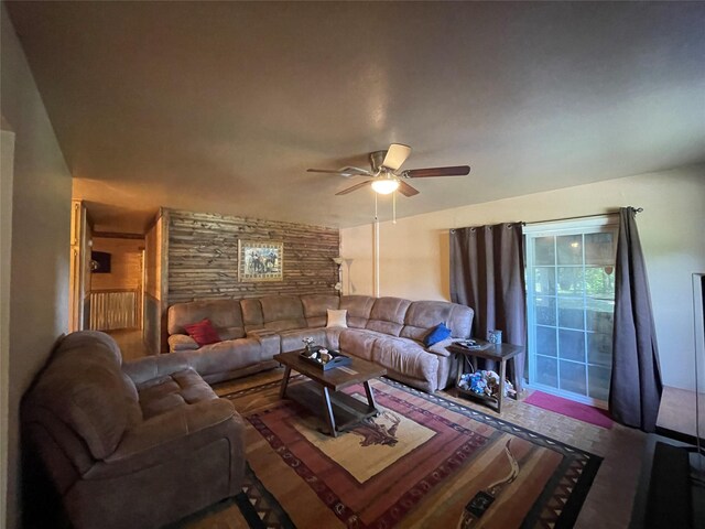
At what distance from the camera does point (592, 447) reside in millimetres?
2320

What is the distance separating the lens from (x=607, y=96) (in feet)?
5.08

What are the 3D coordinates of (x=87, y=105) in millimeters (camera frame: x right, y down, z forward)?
(-1518, -912, 1629)

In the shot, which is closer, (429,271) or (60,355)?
(60,355)

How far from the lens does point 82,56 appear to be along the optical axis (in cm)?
125

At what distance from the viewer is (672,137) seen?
2006mm

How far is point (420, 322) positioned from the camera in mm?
4207

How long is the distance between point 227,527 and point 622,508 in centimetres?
237

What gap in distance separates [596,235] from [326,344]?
3.76 metres

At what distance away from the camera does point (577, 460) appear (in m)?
2.17

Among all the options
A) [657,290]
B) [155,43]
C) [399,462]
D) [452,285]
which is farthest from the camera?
[452,285]

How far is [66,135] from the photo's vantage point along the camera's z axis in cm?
198

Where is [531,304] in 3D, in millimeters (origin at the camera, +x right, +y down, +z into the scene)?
(2272, 510, 3609)

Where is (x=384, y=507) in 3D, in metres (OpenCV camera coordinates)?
(0.20, 1.48, 1.73)

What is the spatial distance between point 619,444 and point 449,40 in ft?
10.7

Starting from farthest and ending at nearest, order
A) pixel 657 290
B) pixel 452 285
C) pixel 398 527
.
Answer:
pixel 452 285 → pixel 657 290 → pixel 398 527

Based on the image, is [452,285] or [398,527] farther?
[452,285]

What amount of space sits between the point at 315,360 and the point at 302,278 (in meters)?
3.06

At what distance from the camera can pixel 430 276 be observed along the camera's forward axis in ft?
15.0

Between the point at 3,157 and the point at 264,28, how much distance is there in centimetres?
110

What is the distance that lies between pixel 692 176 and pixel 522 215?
1.36 m

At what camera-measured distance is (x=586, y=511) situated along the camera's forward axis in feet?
5.66

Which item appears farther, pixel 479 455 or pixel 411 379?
pixel 411 379
